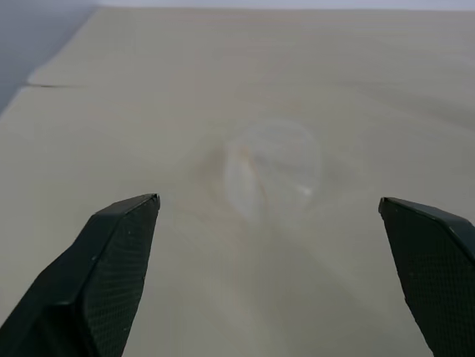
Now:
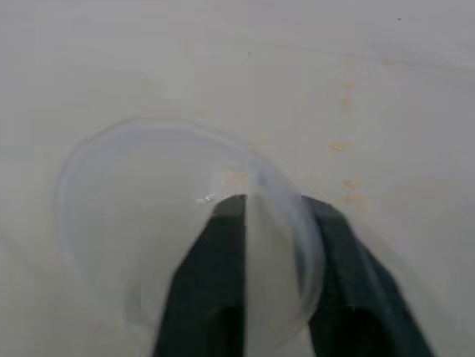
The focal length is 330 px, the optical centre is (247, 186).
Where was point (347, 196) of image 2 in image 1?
[328, 154]
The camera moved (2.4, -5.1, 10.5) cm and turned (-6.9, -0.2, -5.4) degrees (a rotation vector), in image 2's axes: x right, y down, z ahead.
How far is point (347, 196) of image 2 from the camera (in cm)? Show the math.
Match in image 1: (328, 154)
Lens distortion: small
Without the rotation = (328, 154) rotated by (6.9, 0.2, 5.4) degrees = (335, 121)
Shift in y = 121 − 196 = -75 px
Pixels from centre = 121 − 186 = -65 px
Depth = (focal length × move down − pixels from centre × move ahead) ÷ shift = (330 × (-5.1) − (-65) × 10.5) ÷ (-75) = (-1683 − (-682.5)) ÷ (-75) = -1000.5 ÷ (-75) = 13.3 cm
